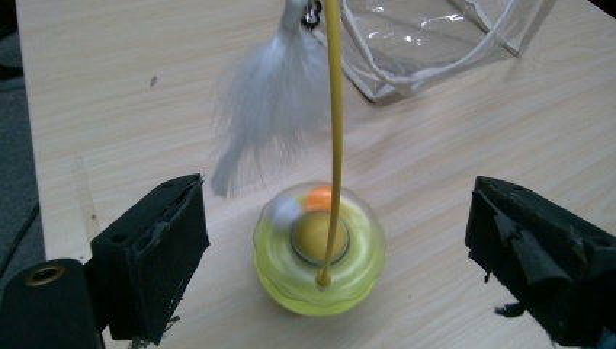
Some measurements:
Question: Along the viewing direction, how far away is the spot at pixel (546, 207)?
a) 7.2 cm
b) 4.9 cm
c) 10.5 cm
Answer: a)

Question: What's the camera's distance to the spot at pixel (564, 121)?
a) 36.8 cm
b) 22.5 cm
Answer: a)

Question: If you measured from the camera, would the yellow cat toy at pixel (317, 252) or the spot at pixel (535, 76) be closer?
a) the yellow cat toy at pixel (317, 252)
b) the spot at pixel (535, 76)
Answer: a)

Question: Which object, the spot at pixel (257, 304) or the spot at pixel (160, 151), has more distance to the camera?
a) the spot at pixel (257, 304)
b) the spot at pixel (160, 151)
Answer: b)

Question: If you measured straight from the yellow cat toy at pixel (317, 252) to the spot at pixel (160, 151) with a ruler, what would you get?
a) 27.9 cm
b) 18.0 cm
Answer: b)

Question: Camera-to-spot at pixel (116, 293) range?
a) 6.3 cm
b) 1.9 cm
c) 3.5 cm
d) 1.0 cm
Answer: a)

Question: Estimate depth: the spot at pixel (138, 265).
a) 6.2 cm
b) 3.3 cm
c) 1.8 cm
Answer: a)

